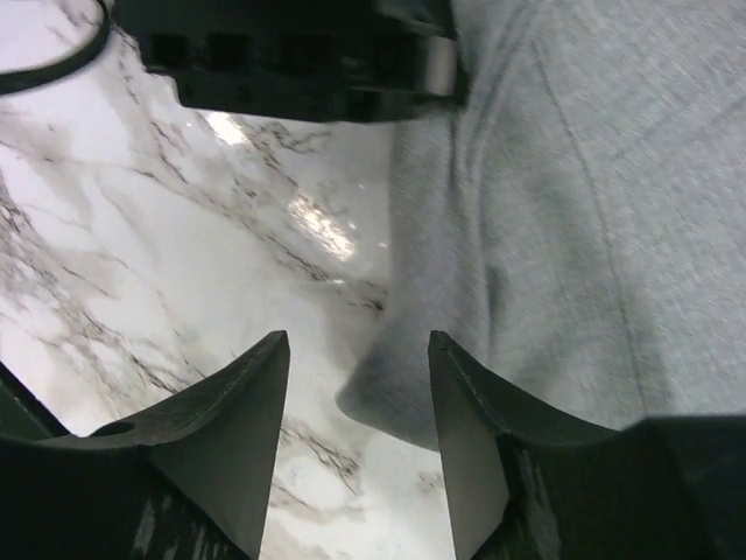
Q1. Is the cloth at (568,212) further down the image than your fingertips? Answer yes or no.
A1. No.

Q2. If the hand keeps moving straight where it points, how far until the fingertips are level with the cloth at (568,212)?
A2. 52mm.

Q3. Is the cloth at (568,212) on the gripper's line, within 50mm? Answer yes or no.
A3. No.

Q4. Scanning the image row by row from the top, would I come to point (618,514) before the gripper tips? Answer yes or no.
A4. No.

